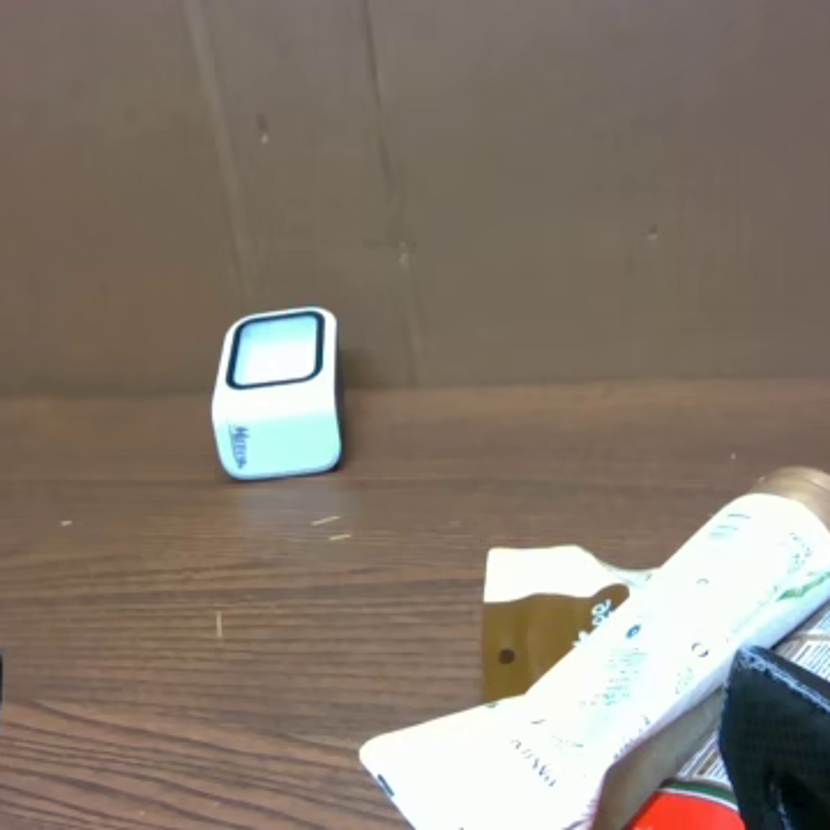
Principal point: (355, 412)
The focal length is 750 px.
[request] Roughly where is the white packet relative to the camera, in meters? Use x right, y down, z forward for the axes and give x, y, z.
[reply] (0.091, 0.083, 0.240)
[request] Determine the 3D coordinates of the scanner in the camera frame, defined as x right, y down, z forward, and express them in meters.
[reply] (-0.056, -0.012, 0.532)
